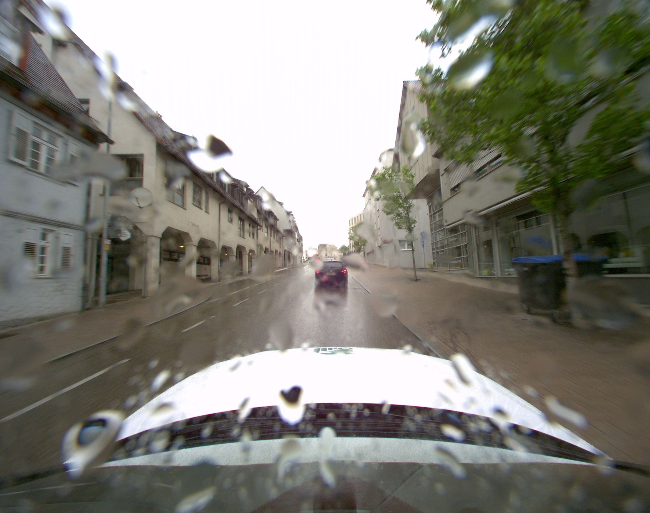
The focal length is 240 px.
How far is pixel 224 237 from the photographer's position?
19.8 m

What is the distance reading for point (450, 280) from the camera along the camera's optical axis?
1224cm

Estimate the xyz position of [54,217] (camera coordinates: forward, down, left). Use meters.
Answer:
(7.22, -1.10, 8.17)

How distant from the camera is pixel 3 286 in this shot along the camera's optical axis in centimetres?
609

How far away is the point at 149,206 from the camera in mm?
11513

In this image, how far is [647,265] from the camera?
20.0ft

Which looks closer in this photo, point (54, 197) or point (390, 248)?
point (54, 197)

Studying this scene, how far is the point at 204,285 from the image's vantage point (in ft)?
52.0

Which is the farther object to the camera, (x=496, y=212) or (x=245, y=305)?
(x=496, y=212)

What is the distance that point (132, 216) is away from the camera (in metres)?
11.5

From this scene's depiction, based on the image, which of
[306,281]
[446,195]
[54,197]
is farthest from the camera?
[306,281]

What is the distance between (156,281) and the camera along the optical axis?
11617 mm

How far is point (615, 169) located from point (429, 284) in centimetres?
684

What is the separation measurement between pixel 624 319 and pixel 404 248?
25.4 m

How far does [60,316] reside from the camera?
286 inches

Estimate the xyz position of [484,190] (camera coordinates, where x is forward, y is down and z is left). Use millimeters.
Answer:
(9629, -2518, -6139)

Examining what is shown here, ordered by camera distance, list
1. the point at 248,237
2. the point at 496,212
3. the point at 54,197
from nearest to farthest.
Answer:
1. the point at 54,197
2. the point at 496,212
3. the point at 248,237

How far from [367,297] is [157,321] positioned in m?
6.74

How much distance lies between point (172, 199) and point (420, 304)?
13499 mm

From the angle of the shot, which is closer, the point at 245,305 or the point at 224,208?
the point at 245,305

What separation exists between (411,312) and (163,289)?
13986 mm

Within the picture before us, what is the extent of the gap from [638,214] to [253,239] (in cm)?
2746

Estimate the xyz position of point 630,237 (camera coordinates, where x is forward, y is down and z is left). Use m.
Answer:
(7.10, -0.51, -8.78)
